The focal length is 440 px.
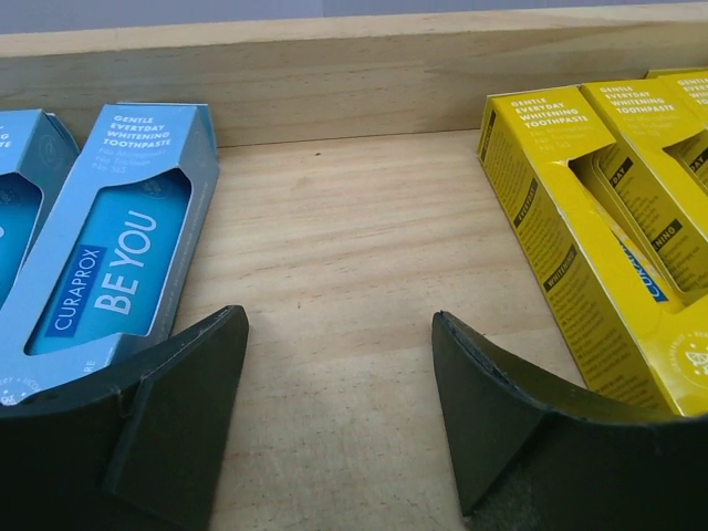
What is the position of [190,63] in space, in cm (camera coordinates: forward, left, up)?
(16.3, 6.1, 7.8)

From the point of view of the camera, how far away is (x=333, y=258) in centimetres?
17.0

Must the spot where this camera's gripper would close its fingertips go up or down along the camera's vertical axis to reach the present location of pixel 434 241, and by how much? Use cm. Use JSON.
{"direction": "up", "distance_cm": 2.9}

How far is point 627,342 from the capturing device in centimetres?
12.1

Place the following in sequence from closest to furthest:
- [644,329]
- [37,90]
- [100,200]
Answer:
1. [644,329]
2. [100,200]
3. [37,90]

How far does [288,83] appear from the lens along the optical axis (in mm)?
176

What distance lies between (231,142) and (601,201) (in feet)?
0.52

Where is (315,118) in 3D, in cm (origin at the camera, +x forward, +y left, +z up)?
(19.3, 1.6, 6.7)

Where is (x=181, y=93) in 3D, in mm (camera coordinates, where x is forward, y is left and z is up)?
(173, 68, 71)

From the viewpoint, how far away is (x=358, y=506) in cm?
12.4

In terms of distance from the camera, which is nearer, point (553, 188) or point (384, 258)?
point (553, 188)

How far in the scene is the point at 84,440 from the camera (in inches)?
2.43

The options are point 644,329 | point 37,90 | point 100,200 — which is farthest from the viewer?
point 37,90

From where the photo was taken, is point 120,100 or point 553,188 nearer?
point 553,188

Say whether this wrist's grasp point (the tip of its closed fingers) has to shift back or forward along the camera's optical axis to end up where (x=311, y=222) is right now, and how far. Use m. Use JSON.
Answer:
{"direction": "forward", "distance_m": 0.029}

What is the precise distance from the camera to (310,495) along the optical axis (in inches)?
4.95

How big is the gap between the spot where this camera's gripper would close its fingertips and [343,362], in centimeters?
1.4

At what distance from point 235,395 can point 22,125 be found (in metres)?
0.13

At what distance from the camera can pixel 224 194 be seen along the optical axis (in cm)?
18.6

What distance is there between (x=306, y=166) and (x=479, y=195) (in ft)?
0.25

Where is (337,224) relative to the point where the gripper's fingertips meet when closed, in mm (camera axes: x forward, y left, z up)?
(30, 1, 36)

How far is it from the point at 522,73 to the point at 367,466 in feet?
0.55

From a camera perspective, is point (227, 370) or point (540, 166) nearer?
point (227, 370)

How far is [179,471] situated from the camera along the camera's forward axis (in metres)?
0.10

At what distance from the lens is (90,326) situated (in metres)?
0.12

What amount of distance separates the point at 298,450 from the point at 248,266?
0.07m

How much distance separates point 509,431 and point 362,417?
69mm
